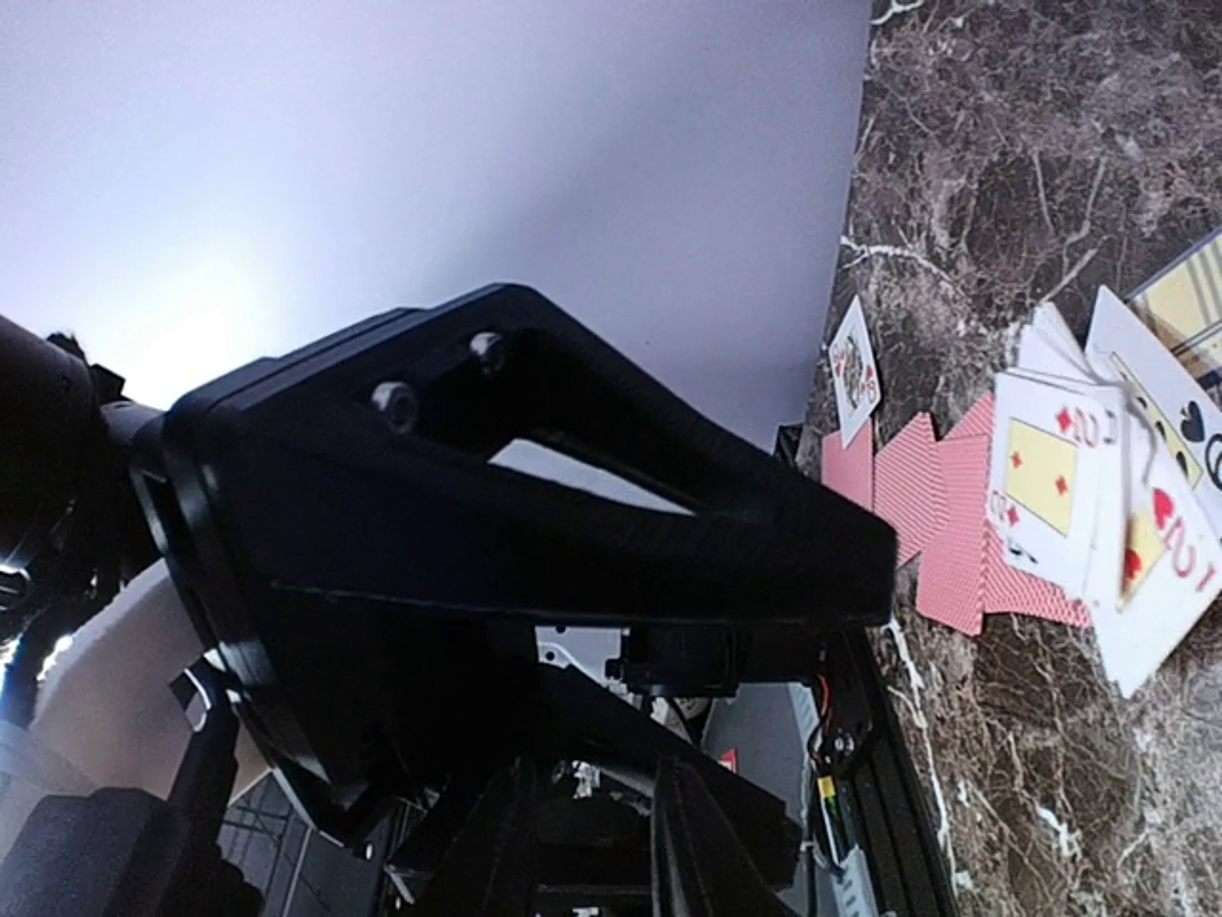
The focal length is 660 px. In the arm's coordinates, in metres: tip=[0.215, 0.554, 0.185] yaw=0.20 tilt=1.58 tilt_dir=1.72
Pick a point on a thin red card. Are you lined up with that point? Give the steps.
Thin red card: at (909, 488)
Going straight down, the gripper lands at: (596, 791)
Offset right in the picture ≈ -0.044 m, ignoring height (the point only appears right of the landing spot because of the viewpoint)
Offset up in the picture ≈ 0.230 m
Picture right, in the arm's axes = (cos(yaw), sin(yaw)) = (cos(0.20), sin(0.20)) = (0.980, 0.199)
Picture up, in the arm's axes = (-sin(yaw), cos(yaw)) = (-0.199, 0.980)
Move = offset right × picture right + offset up × picture up = -0.044 × (0.980, 0.199) + 0.230 × (-0.199, 0.980) = (-0.089, 0.217) m
Target = tip + move = (0.215, 0.554) + (-0.089, 0.217) = (0.126, 0.771) m
Distance to move = √((-0.089)² + 0.217²) = 0.235 m
Lined up (within 0.02 m)? 0.235 ≥ 0.02, so no
